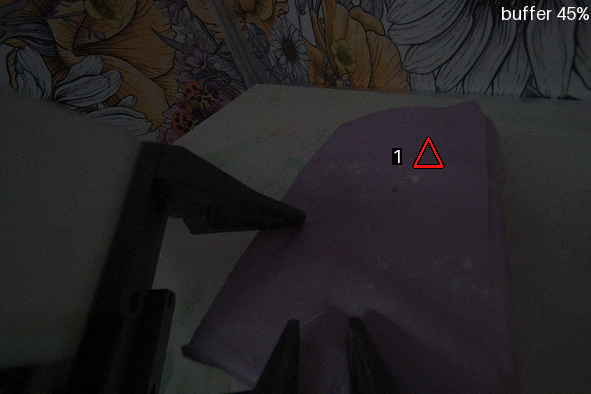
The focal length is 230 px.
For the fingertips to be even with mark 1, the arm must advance 9 cm.
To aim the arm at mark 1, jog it 7 cm to the right and 5 cm up.
